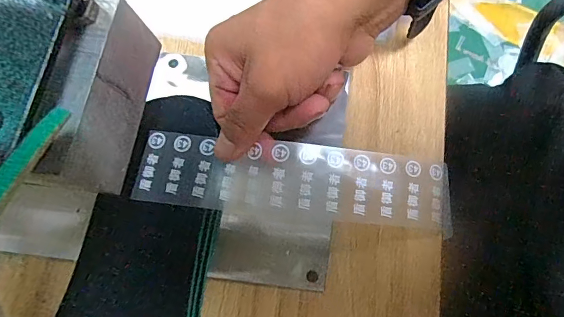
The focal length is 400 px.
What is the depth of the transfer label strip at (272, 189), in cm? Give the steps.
Endpoints: (139, 161), (449, 199)
Real size ≈ 18.4 cm
Size in the image = sqrt((449 - 139)^2 + (199 - 161)^2) = 312 px
Distance = focal length * real size / size in the image = 400 * 18.4 / 312 = 23.6 cm
